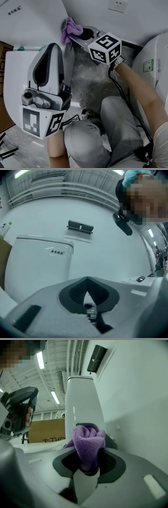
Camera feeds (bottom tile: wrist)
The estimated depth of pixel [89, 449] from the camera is 7.6 centimetres.
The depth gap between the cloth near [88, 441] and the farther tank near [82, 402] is 6.9 centimetres.
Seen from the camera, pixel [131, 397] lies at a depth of 13.2 centimetres.
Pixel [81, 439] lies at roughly 7.9 centimetres from the camera.
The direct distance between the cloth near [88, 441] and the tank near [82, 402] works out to 11.8 centimetres.
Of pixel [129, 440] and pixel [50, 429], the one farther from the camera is pixel [50, 429].
